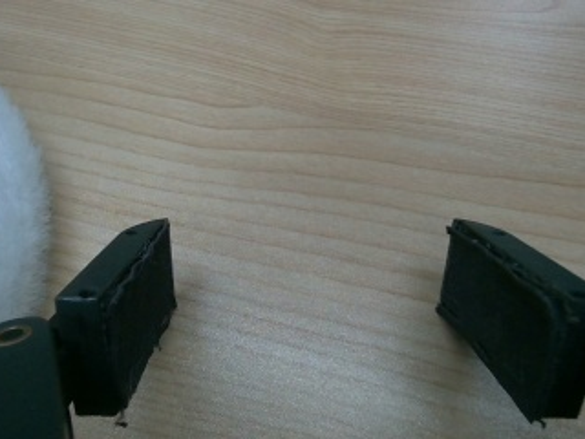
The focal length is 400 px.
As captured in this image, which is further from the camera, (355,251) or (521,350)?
(355,251)

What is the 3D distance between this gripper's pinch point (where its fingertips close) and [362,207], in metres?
0.020

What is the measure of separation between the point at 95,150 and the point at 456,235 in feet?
0.355

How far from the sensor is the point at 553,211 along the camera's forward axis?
11.7 cm

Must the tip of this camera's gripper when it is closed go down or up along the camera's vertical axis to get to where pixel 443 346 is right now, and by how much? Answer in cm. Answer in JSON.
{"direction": "down", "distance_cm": 2.4}

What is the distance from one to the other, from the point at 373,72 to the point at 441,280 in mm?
81

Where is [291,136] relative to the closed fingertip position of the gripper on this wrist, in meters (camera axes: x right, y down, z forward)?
(-0.004, -0.034, 0.017)

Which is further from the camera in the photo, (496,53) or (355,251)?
(496,53)

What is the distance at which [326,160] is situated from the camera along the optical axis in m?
0.125

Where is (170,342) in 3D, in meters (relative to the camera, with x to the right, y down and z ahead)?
(-0.030, 0.030, 0.096)

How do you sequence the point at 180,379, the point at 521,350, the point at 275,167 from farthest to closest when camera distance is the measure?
the point at 275,167 > the point at 180,379 > the point at 521,350

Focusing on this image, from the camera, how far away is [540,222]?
11.5cm

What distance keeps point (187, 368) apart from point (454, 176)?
9.3 cm

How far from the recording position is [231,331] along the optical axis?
0.097 meters

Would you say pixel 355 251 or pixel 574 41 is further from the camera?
pixel 574 41

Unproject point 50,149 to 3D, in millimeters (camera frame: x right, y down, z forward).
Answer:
(-79, -23, 124)

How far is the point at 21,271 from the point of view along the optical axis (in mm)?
101

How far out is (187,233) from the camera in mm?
110

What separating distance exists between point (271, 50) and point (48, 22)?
0.309 ft

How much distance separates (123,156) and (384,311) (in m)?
0.091

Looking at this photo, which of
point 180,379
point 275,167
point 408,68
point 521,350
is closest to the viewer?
point 521,350

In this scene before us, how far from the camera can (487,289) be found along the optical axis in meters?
0.076

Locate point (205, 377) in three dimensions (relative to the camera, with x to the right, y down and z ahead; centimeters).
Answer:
(-2.0, 3.7, 9.2)

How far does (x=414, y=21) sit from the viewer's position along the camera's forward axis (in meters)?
0.162

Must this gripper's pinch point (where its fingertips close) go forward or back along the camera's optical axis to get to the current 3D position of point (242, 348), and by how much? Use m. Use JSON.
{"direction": "back", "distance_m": 0.017}

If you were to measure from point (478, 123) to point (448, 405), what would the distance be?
0.089 m

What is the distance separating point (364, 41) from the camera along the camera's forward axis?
15.5 cm
